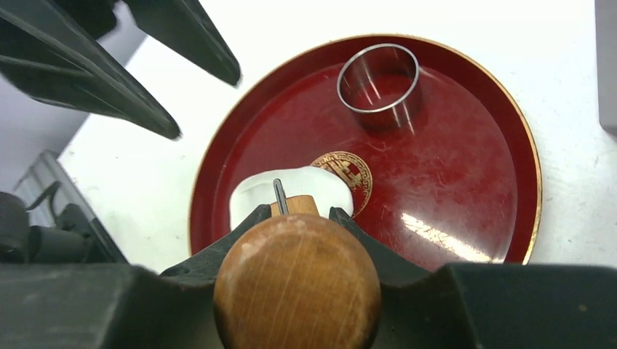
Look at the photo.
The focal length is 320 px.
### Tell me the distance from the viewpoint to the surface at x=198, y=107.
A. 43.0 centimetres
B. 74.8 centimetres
A

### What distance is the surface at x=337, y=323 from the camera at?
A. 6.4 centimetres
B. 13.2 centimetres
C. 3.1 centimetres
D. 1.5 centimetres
A

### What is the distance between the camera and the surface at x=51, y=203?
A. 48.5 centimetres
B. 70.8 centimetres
A

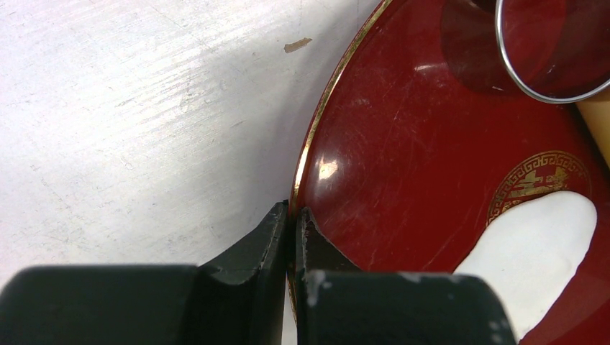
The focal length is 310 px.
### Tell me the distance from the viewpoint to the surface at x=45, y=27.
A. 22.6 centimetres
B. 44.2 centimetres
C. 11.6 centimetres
C

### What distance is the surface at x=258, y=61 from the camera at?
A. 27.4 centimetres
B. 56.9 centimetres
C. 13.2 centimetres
C

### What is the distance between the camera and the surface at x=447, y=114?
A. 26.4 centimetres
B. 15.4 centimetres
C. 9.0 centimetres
B

